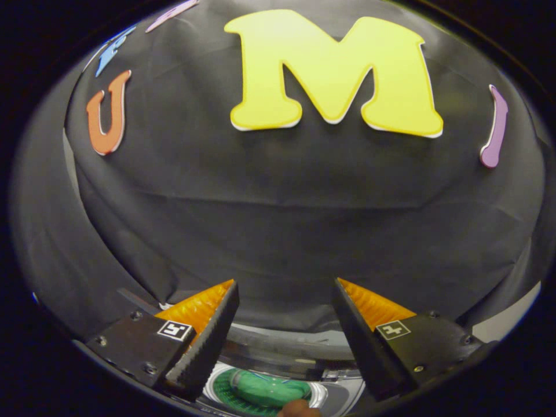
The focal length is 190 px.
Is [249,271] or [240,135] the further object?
[249,271]

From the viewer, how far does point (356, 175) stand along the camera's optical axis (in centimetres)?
30.0

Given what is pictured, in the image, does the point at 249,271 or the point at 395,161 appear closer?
the point at 395,161

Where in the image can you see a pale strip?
(509,318)

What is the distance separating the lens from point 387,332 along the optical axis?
57mm

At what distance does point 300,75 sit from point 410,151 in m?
0.239

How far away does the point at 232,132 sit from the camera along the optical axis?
28.8 cm

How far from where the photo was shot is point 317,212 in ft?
1.136

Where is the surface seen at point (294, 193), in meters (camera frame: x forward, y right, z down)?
(0.337, 0.030, -0.031)

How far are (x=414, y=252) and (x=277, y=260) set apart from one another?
12.87 inches

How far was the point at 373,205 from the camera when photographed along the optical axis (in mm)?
325

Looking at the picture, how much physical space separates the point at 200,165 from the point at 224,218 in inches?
5.35

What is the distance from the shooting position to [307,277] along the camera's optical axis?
0.396 m

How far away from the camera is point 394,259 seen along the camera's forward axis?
0.355 m

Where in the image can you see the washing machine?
[282,347]

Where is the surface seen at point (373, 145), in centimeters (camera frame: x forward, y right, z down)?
(26.3, 15.6, -12.1)

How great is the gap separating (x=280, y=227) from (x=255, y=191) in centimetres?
9.7

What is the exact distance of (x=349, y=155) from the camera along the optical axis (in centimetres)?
28.2

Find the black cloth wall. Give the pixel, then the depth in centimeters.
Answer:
(294,231), 37.1 centimeters
